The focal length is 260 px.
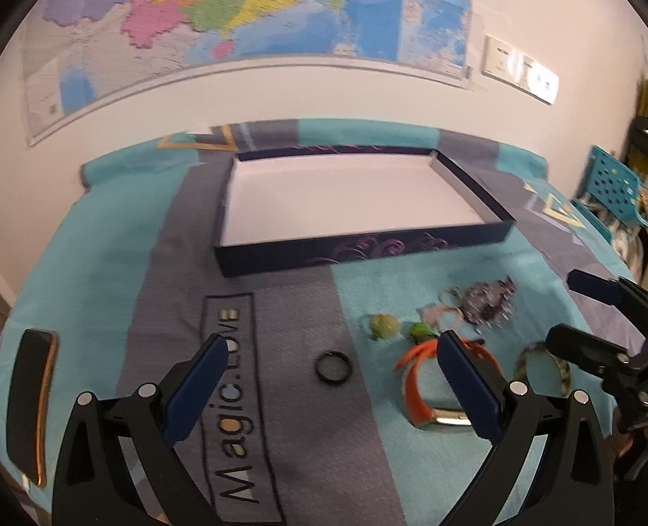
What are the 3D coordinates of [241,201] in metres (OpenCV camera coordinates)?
(-0.091, -0.067, 0.271)

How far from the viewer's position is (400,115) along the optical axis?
39.1 cm

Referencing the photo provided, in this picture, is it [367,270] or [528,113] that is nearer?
[367,270]

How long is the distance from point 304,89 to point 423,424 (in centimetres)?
43.8

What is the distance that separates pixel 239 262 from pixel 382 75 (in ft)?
1.228

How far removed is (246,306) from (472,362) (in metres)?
0.150

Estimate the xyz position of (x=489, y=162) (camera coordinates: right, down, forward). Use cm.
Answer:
(35.3, -21.5, 44.3)

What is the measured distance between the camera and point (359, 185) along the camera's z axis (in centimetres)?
30.2

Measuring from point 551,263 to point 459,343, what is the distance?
25.8 cm

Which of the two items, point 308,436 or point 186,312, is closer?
point 308,436

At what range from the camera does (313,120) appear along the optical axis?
37.3 cm

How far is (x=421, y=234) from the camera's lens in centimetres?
20.4

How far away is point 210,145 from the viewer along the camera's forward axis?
1.184ft

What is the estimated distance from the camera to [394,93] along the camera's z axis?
14.22 inches

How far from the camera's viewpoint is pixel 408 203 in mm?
283

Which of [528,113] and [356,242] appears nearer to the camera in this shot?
[356,242]

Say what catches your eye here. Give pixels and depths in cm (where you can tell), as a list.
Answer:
- shallow dark-blue box (363, 251): 20.8 cm
- orange watch band (413, 386)
- green bead ring (384, 325)
- dark phone (31, 403)
- cloth (97, 264)
- black ring (333, 367)

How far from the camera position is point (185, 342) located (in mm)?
154
